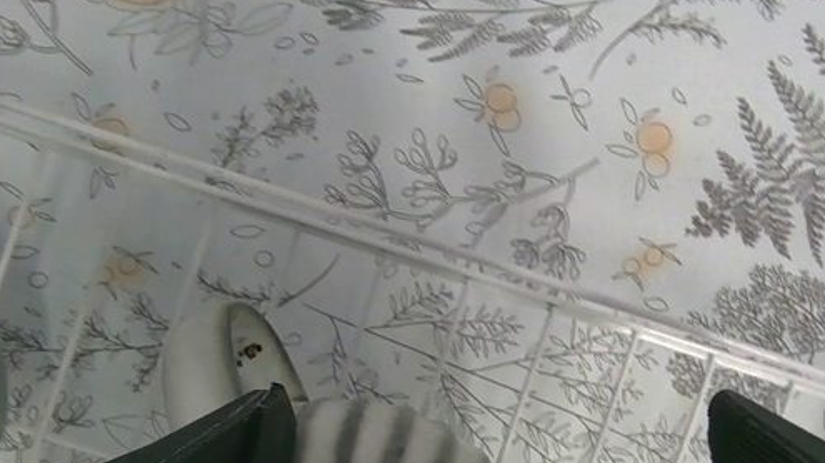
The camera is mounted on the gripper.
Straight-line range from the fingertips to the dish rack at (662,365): 5.2 inches.
